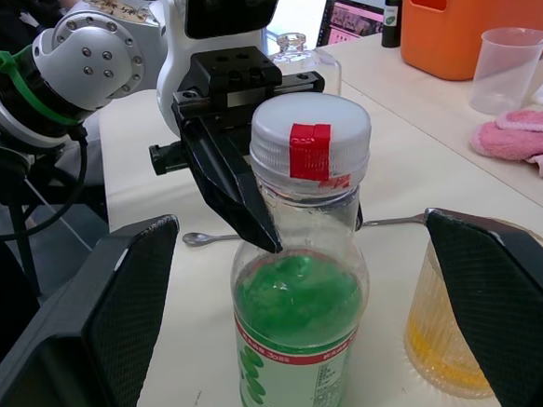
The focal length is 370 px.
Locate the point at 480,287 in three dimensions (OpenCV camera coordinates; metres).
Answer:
(0.045, 0.018, 0.078)

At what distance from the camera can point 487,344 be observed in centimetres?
7.6

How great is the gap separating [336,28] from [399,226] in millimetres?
904

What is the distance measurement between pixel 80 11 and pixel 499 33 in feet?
1.678

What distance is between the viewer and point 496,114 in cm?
48.2

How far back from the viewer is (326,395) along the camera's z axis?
7.25 inches

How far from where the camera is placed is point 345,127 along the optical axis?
102 mm

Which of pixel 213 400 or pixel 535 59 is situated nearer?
pixel 213 400

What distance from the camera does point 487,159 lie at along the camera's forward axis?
16.23 inches

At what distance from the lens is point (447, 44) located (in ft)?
1.760

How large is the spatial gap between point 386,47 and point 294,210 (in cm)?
70.1

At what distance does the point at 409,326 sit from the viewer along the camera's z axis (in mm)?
245

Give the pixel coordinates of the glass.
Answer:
[437,332]

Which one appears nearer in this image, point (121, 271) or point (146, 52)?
point (121, 271)

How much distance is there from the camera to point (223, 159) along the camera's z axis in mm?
145

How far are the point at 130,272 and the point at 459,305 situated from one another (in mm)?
75

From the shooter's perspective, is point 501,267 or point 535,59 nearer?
point 501,267

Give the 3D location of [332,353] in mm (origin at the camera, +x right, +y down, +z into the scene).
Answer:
(26, 66, 160)
